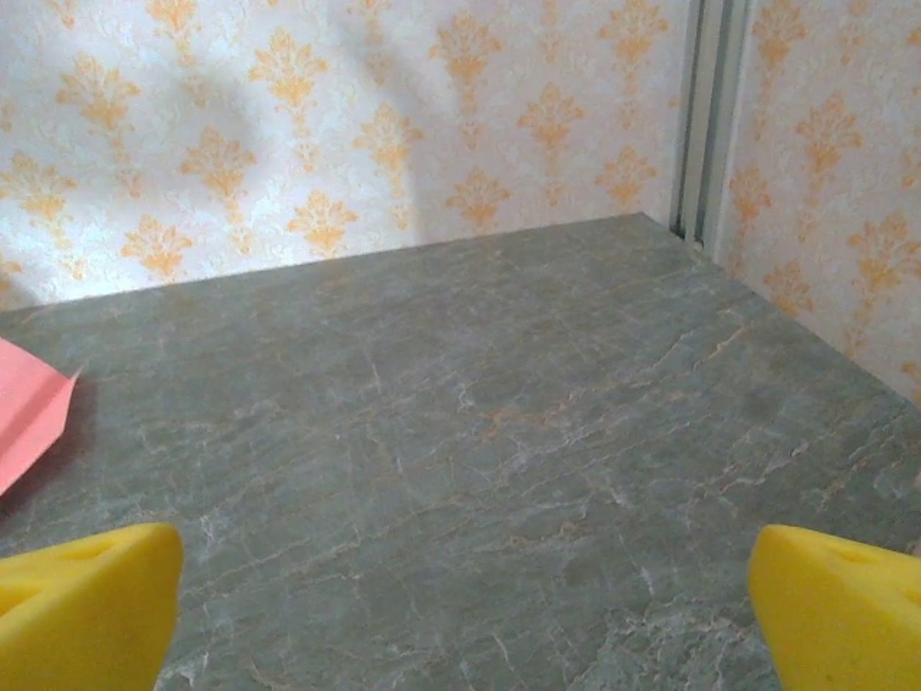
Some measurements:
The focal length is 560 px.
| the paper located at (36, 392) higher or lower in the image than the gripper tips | higher |
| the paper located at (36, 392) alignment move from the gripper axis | 0.269m left, 0.109m down |
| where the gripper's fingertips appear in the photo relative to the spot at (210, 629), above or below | above |
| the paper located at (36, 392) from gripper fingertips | 0.371m |
